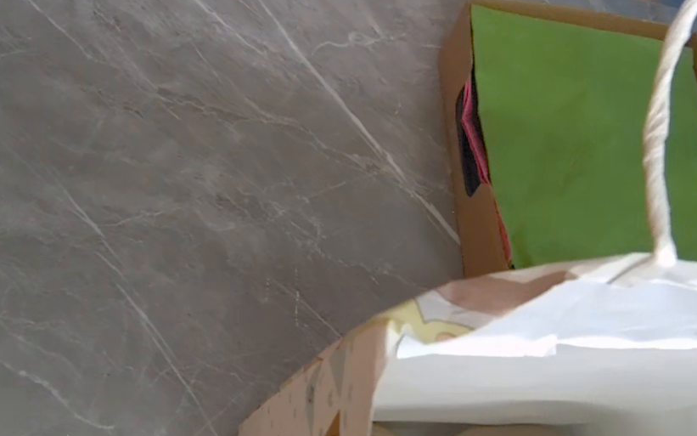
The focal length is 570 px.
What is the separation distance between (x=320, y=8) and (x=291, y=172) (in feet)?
0.476

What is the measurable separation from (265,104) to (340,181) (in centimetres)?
7.7

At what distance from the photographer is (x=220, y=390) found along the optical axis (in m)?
0.342

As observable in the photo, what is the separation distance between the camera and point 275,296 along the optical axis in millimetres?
378

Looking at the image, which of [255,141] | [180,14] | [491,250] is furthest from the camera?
[180,14]

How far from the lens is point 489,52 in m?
0.448

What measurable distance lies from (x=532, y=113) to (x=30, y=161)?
346mm

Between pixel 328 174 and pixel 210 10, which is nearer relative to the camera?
pixel 328 174

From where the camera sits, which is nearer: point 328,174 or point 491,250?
point 491,250

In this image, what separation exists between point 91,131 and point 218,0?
0.469ft

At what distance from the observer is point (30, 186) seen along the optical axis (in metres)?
0.371

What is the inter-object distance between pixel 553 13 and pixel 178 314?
1.155 ft

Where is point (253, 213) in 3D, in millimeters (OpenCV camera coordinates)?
(-66, 0, 400)

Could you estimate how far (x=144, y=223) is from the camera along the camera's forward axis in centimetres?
37.8

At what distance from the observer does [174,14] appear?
0.455 metres

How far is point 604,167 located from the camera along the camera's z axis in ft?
1.412

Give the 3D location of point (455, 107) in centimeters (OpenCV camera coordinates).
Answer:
(8.1, -7.4, 45.4)

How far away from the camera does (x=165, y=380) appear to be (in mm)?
337

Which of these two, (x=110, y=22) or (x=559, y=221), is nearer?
(x=559, y=221)

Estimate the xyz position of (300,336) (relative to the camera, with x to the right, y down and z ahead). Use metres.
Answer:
(-0.032, 0.074, 0.369)

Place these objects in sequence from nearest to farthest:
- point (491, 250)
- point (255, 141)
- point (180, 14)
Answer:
point (491, 250), point (255, 141), point (180, 14)

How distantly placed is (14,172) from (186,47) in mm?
147

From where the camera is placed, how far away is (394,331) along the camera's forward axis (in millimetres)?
110
